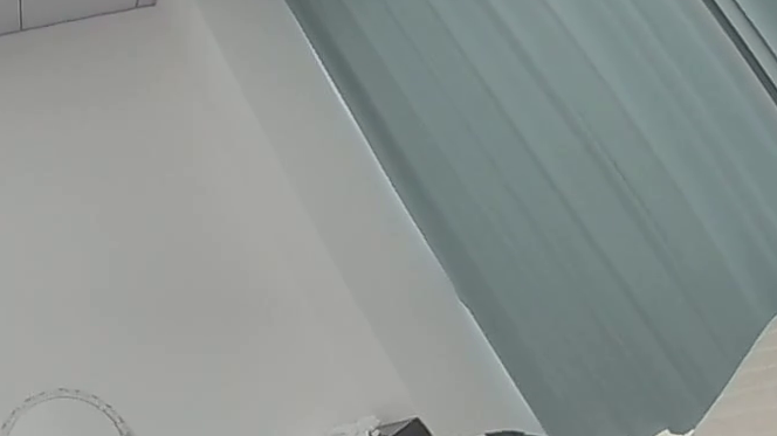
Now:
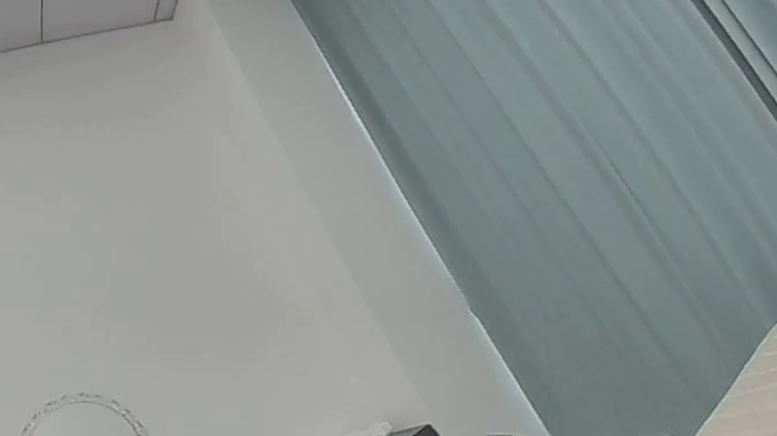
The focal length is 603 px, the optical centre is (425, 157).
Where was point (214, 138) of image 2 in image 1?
[198, 126]
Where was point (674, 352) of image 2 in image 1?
[669, 345]
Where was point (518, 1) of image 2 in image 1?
out of view
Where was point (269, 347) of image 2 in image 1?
[254, 340]
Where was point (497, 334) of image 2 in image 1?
[488, 326]
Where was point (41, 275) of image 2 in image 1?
[20, 268]
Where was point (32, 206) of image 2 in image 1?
[11, 197]
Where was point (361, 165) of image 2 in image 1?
[347, 153]
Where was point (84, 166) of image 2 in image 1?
[65, 156]
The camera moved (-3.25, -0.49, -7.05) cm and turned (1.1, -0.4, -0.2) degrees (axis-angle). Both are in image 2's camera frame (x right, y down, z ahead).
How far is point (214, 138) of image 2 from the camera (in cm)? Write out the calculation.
Match in image 1: (198, 126)
Lens distortion: too large to triangulate
Depth ~ 281.3 cm
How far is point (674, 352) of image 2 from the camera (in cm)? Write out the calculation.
Match in image 1: (669, 345)
Lens distortion: too large to triangulate
Depth ~ 190.9 cm
